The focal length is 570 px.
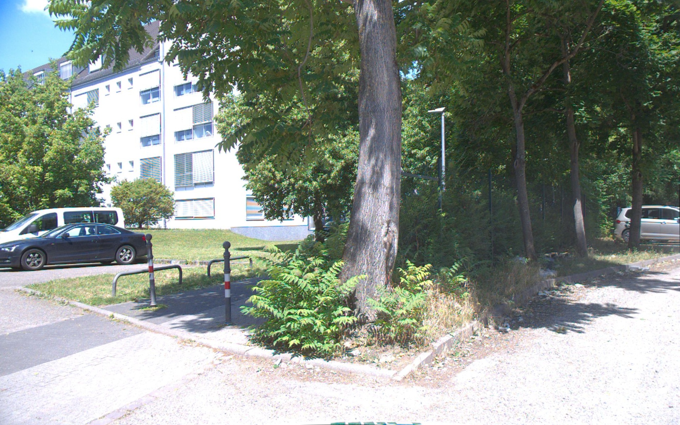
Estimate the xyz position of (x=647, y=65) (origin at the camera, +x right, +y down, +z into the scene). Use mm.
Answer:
(7446, -3376, 14088)

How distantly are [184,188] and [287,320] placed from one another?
119ft

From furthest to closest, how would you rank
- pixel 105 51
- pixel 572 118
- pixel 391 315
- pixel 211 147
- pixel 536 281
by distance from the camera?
1. pixel 211 147
2. pixel 572 118
3. pixel 536 281
4. pixel 105 51
5. pixel 391 315

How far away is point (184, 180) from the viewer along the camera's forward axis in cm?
4015

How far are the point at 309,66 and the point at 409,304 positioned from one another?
3765 millimetres

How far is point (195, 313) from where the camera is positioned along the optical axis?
27.3 ft

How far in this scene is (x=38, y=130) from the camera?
25803 millimetres

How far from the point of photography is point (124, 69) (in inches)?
296

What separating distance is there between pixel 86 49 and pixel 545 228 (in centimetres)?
1204

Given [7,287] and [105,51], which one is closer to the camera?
[105,51]

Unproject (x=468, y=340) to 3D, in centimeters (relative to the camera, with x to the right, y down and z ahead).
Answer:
(133, 136, 619)

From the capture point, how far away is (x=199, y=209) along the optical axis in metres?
39.1

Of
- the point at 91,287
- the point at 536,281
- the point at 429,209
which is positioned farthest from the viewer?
the point at 91,287

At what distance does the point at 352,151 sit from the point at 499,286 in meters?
13.2

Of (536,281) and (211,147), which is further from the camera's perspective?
(211,147)

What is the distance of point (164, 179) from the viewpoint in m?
41.7

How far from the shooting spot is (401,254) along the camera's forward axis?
751cm

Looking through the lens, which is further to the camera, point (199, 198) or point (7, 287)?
point (199, 198)

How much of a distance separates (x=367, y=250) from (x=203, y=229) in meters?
31.0

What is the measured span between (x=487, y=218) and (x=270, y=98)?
523 centimetres

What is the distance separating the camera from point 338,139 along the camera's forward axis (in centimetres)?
719

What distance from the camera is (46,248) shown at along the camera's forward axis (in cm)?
1710

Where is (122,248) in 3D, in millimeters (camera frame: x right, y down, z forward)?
(-7301, 1238, 18679)
